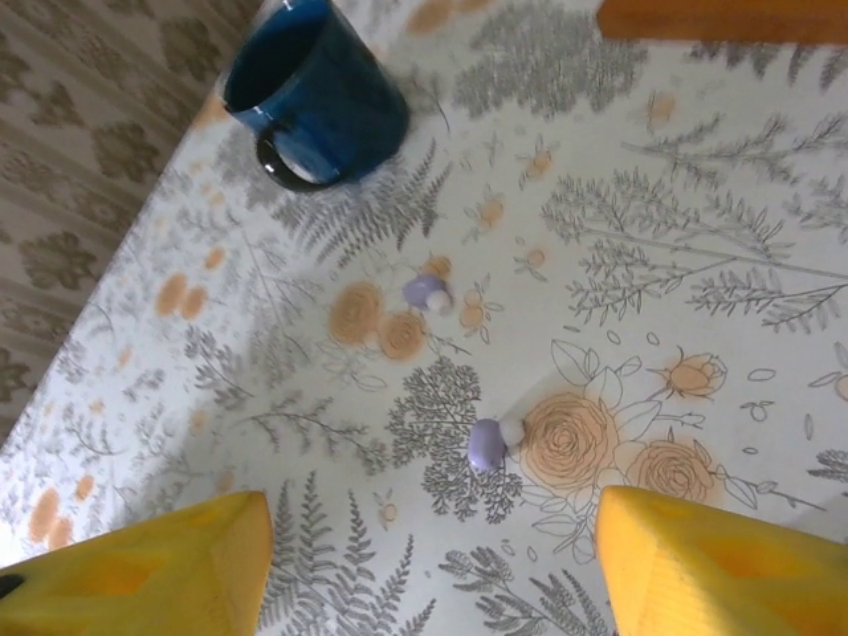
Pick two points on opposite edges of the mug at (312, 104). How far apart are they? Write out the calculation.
Physical size ≈ 11.5 cm
Endpoints: (257, 28), (365, 176)
Apparent size = √((365 - 257)² + (176 - 28)²) = 183 px
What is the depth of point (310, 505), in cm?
27.2
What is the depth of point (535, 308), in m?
0.24
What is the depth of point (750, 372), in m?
0.19
